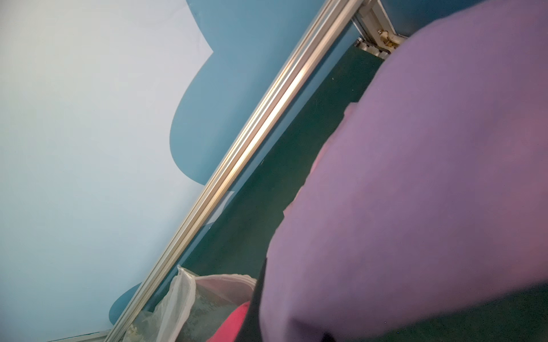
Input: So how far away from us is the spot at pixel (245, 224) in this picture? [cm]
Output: It's roughly 39.8 centimetres from the lens.
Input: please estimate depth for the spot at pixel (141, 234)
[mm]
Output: That's 464 millimetres.
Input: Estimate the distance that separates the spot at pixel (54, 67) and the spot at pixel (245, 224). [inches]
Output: The distance is about 13.7 inches.
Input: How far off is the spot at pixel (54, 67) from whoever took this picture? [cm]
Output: 23.2 centimetres or so.
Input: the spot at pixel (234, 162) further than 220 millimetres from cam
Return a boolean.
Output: True
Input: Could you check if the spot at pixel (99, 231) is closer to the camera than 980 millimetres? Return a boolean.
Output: True
